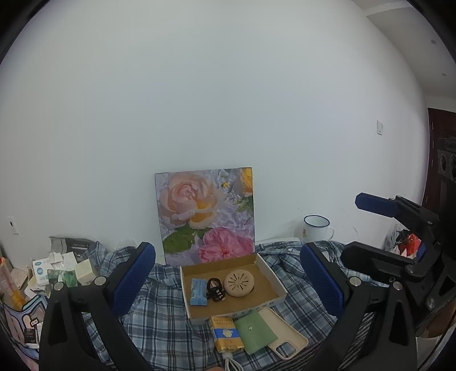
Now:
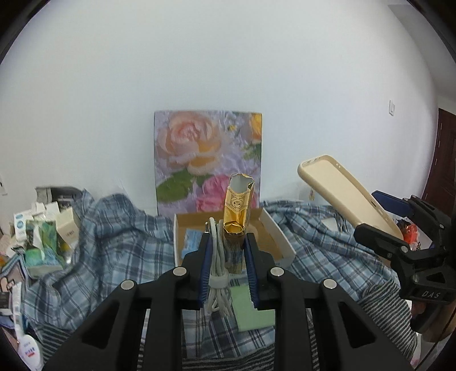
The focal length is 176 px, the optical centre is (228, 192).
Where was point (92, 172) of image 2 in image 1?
[103, 225]
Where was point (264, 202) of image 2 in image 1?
[259, 245]
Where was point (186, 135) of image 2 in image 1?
[185, 195]
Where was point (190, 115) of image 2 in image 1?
[187, 176]
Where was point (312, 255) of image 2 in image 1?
[303, 290]
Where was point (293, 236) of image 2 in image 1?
[286, 275]
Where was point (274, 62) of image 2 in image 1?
[259, 113]
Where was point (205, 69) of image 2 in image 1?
[197, 130]
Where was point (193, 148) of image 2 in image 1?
[192, 206]
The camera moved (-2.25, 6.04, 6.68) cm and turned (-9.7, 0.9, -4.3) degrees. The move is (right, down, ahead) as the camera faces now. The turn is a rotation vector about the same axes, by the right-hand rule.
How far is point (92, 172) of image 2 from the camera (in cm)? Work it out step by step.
In image 1: (103, 225)
Lens distortion: too large to triangulate
Estimated depth ≈ 41.3 cm
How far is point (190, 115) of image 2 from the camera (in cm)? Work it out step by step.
In image 1: (187, 176)
Lens distortion: too large to triangulate
Estimated depth ≈ 42.0 cm
